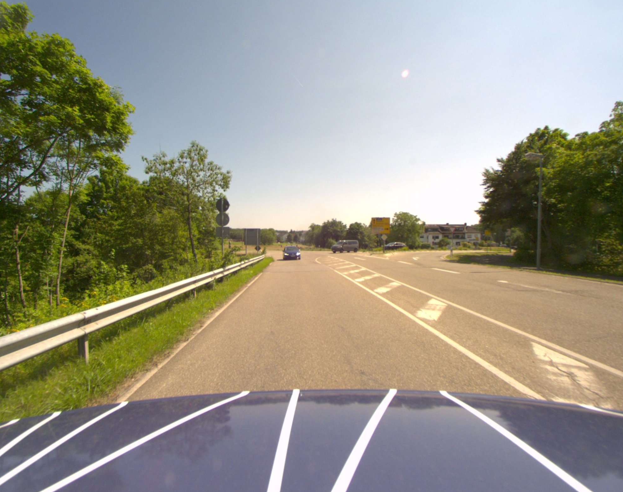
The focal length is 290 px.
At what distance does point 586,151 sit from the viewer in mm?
20095

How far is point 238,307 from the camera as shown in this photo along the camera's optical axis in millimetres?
7575

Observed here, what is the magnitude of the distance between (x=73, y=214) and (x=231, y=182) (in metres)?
19.8

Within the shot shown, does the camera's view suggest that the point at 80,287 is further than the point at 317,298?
Yes

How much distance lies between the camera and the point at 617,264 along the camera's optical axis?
18.2 meters

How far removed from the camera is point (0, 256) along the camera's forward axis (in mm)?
8303

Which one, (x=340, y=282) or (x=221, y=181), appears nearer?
(x=340, y=282)

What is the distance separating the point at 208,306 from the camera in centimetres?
707

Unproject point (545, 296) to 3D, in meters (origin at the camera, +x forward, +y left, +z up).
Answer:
(8.59, -6.67, -1.45)

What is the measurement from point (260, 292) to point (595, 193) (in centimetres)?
2021

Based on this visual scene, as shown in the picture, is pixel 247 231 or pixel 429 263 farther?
pixel 247 231

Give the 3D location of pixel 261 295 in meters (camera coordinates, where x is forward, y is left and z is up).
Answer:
(9.45, 1.71, -1.65)

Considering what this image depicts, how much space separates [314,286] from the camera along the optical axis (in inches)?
441

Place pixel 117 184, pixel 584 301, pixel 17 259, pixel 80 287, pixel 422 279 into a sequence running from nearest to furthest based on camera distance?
pixel 584 301, pixel 17 259, pixel 422 279, pixel 80 287, pixel 117 184

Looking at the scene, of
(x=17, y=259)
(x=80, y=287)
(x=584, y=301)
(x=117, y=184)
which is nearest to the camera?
(x=584, y=301)

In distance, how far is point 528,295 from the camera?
8833 mm

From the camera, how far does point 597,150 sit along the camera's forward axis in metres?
17.9

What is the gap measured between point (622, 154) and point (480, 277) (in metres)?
10.9

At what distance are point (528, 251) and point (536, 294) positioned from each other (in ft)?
92.2

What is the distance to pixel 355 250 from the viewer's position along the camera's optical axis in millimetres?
47073

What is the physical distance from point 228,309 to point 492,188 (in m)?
29.0

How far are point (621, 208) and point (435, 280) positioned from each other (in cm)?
1282

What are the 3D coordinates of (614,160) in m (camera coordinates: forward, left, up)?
(16.06, -15.91, 4.50)
